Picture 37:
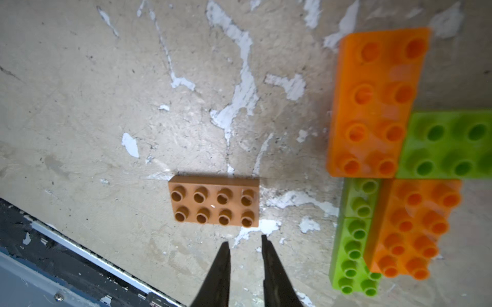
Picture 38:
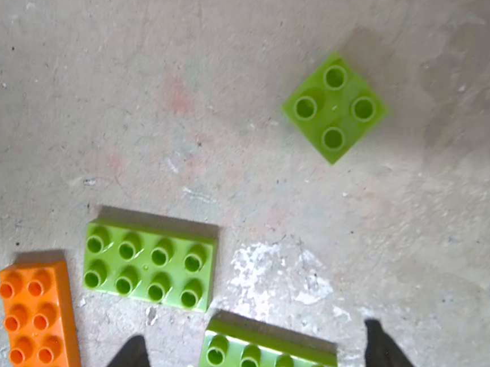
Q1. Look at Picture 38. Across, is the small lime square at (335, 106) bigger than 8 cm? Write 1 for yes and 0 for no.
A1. 0

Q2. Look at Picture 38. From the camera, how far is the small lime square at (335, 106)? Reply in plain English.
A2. Roughly 15.5 cm.

